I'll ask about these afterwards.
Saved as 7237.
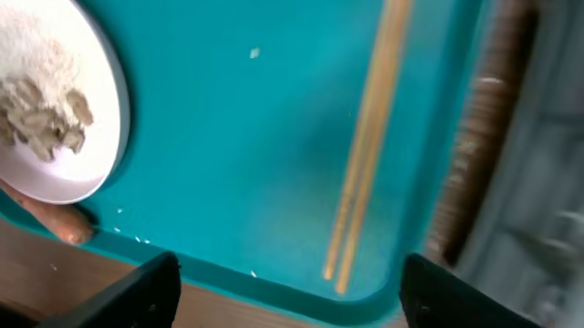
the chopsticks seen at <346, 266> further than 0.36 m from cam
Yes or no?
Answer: no
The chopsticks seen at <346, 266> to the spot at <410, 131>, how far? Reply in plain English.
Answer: Best guess: 0.108 m.
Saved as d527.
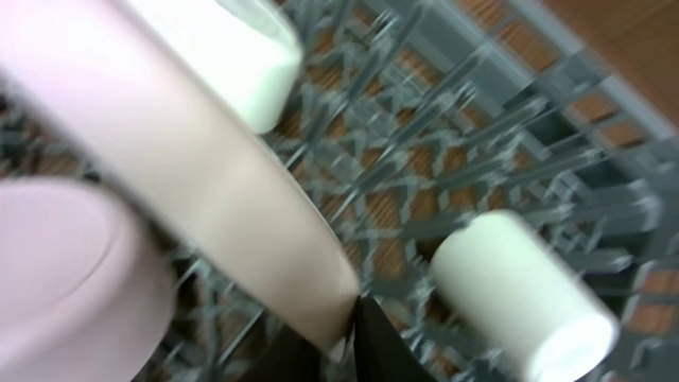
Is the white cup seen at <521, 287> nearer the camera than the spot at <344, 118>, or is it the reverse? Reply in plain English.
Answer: The white cup seen at <521, 287> is closer to the camera.
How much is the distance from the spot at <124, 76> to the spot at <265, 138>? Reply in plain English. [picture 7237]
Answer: Around 0.124 m.
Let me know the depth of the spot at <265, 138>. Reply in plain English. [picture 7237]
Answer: About 0.211 m from the camera.
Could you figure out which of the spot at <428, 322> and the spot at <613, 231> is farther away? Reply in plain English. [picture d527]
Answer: The spot at <613, 231> is the farther one.
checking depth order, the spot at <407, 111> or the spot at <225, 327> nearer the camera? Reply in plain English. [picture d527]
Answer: The closer one is the spot at <225, 327>.
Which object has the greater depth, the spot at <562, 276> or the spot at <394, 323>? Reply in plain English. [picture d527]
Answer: Farther: the spot at <394, 323>
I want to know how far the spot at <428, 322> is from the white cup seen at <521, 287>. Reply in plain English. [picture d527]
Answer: Somewhere around 0.085 m.
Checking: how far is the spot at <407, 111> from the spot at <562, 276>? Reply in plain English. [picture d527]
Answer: Estimated: 0.169 m.
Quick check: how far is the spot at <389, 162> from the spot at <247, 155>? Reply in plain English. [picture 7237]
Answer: The distance is about 0.099 m.
